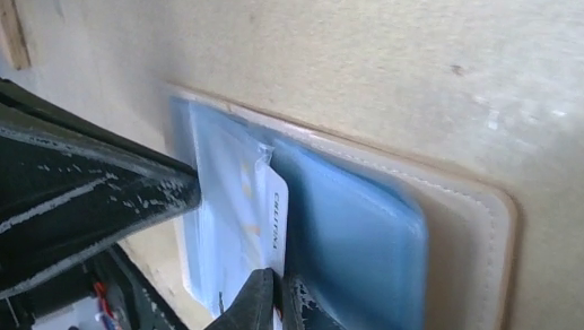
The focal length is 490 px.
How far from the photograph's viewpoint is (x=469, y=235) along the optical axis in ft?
0.341

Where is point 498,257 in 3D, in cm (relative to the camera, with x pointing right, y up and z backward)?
(4.2, -1.9, -10.0)

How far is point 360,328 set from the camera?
0.433 feet

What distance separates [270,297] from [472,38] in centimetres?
7.0

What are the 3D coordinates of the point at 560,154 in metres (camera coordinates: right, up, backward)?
(0.045, 0.002, -0.083)

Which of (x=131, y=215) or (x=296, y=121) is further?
(x=131, y=215)

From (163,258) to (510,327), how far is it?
232 millimetres

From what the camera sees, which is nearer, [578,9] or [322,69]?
[578,9]

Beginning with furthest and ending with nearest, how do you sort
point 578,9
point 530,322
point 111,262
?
1. point 111,262
2. point 530,322
3. point 578,9

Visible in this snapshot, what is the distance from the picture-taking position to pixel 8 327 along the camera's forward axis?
1.209 ft

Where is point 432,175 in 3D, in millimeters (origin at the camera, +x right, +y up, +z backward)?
(30, -2, -107)

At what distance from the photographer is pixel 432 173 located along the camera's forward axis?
0.351ft

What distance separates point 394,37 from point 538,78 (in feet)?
0.103

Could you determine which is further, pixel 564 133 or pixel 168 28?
pixel 168 28

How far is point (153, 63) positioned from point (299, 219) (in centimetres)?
10.8

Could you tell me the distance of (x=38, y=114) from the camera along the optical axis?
0.166 m

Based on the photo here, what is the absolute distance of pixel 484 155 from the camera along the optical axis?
0.312 ft

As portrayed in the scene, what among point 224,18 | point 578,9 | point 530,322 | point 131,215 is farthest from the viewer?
point 131,215

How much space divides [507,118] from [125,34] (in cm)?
18.3

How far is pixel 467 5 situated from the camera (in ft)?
0.293

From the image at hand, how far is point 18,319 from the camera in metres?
0.375

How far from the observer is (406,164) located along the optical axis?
0.112m

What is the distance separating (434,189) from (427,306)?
0.033 meters
